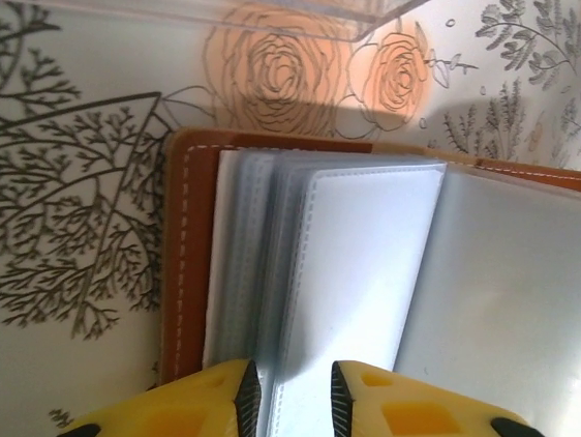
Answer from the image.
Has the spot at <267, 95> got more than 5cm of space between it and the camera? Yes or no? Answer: Yes
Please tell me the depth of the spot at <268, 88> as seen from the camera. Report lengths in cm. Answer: 8.7cm, roughly.
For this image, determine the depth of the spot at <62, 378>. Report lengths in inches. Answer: The spot at <62, 378> sits about 3.0in away.
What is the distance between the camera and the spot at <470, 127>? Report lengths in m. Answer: 0.151m or so.
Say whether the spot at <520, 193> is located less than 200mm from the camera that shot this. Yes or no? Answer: Yes
